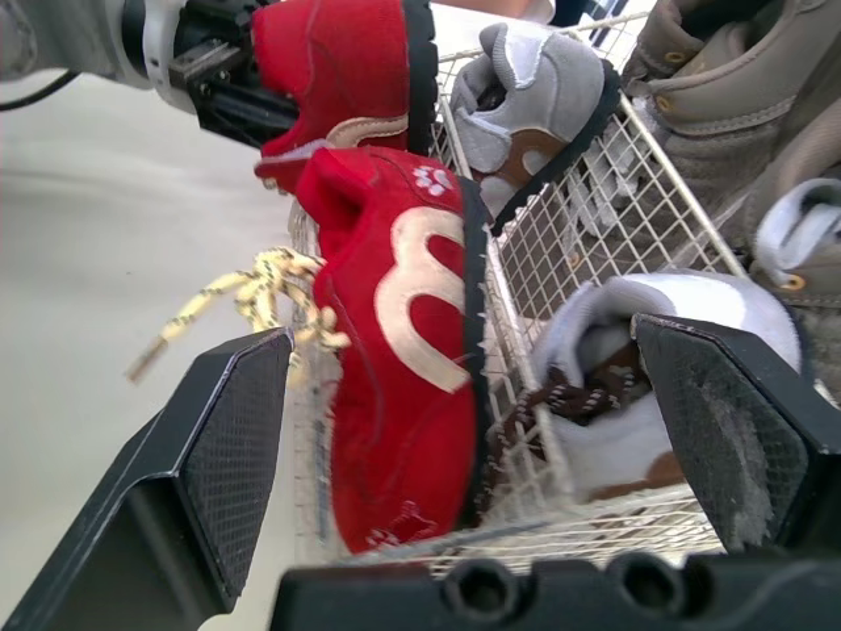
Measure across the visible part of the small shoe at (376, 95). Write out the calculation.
Physical span: about 5.7 cm
Edge pixels: (290, 97), (436, 94)
Span in pixels = sqrt((436 - 290)^2 + (97 - 94)^2) = 146 px
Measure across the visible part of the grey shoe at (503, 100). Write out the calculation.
Physical span: about 6.9 cm
Edge pixels: (467, 64), (570, 166)
Span in pixels = sqrt((570 - 467)^2 + (166 - 64)^2) = 145 px
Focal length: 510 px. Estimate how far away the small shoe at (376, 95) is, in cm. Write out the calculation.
Depth = focal length * physical span / span in pixels = 510 * 5.7 / 146 = 19.9 cm
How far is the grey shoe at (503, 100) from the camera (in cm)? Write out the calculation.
Depth = focal length * physical span / span in pixels = 510 * 6.9 / 145 = 24.3 cm
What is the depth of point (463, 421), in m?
0.157
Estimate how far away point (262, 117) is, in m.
0.217
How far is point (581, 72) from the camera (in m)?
0.224
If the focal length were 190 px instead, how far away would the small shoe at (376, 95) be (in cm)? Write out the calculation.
Depth = focal length * physical span / span in pixels = 190 * 5.7 / 146 = 7.4 cm
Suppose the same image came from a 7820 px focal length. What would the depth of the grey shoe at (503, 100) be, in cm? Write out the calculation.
Depth = focal length * physical span / span in pixels = 7820 * 6.9 / 145 = 372.1 cm
